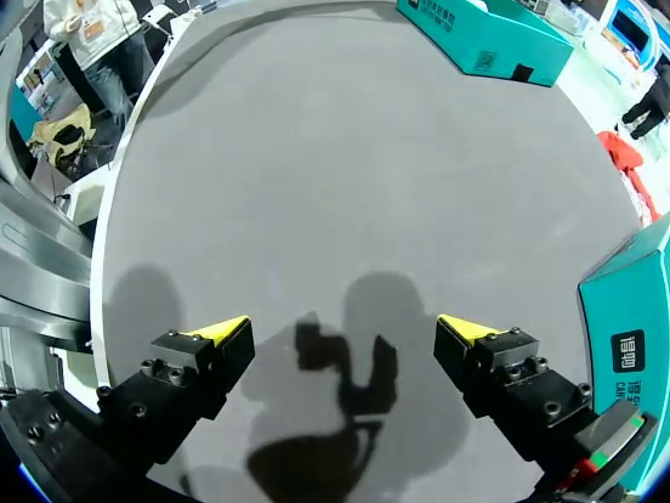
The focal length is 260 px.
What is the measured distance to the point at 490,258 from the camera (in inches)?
9.47

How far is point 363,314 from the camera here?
0.754 feet

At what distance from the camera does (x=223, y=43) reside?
39.9 centimetres

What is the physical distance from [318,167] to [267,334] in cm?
18.6

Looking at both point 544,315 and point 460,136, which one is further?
point 460,136

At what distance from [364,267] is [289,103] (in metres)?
0.250

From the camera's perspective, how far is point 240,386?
0.687ft

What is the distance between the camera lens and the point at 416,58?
353 millimetres

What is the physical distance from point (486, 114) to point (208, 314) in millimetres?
459

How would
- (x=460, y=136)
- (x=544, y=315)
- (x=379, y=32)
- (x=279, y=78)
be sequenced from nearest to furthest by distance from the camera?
(x=544, y=315)
(x=460, y=136)
(x=279, y=78)
(x=379, y=32)

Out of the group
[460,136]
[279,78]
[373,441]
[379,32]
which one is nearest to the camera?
[373,441]

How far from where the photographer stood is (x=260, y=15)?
17.66 inches

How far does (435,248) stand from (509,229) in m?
0.104

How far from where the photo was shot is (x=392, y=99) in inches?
12.35

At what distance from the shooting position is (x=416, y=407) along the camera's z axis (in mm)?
200

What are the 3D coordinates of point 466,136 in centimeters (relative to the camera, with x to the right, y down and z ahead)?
(18.0, -15.3, 29.2)

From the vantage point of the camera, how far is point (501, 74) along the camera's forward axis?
333mm

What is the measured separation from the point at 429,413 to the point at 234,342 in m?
0.203

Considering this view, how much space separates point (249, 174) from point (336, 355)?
0.217 meters

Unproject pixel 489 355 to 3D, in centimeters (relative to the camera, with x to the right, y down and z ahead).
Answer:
(4.5, 3.2, 6.2)

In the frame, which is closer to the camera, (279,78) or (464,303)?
(464,303)

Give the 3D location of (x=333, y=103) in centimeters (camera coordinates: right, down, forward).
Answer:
(-0.4, -20.1, 31.1)
